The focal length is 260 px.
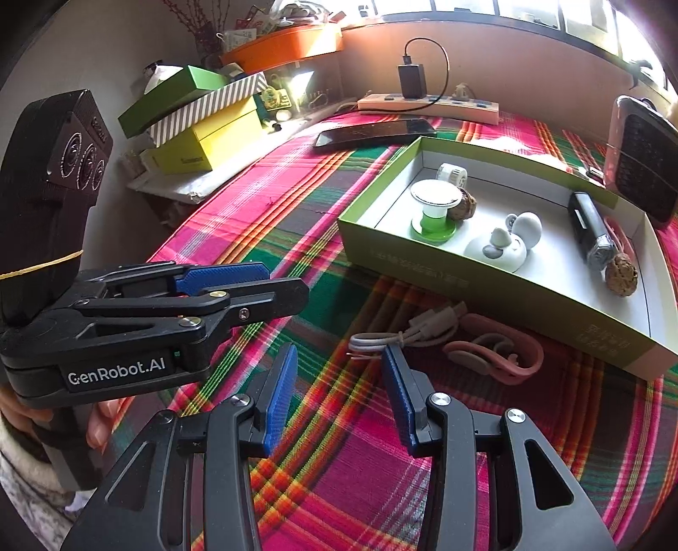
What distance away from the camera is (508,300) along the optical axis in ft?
0.36

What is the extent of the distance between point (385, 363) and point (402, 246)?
0.196 ft

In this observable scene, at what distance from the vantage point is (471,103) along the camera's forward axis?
0.32 metres

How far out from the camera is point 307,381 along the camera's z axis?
0.432 feet

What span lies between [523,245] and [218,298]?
0.16 m

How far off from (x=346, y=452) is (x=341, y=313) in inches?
3.12

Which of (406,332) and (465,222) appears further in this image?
(465,222)

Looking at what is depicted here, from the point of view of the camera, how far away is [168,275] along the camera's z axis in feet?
0.42

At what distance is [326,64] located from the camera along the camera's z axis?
443 mm

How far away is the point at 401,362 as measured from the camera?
0.325ft

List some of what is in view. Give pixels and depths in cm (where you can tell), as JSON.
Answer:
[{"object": "pink earhook headset", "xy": [495, 352], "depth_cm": 10.8}, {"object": "green box", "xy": [487, 271], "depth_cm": 10.7}, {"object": "small white cylinder", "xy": [452, 173], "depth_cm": 17.5}, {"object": "green-footed stand", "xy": [434, 208], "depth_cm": 14.6}, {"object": "white round toy", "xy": [498, 248], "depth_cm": 12.6}, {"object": "dark stick-shaped gadget", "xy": [589, 224]}]

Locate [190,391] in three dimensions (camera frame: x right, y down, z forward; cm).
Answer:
(-9.5, 6.9, 13.9)

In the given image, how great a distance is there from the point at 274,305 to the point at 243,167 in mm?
351

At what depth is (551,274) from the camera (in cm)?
13.0

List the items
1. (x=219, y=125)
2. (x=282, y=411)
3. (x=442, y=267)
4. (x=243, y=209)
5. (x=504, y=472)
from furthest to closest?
1. (x=219, y=125)
2. (x=243, y=209)
3. (x=442, y=267)
4. (x=282, y=411)
5. (x=504, y=472)

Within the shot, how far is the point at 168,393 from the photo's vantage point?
0.14 metres

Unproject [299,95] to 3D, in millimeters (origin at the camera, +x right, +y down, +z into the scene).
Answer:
(-80, -408, 452)

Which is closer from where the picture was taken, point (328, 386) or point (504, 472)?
point (504, 472)
